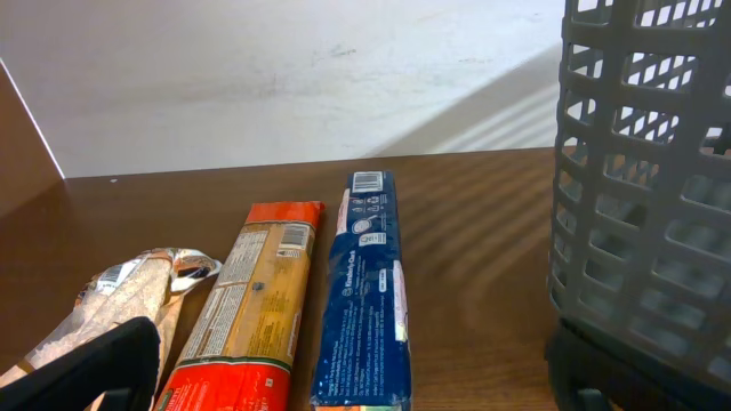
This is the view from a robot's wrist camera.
The remaining forward travel before the fingers are even with the basket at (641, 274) is 0.085 m.
The off-center distance of the basket from the gripper centerline is 0.143 m right.
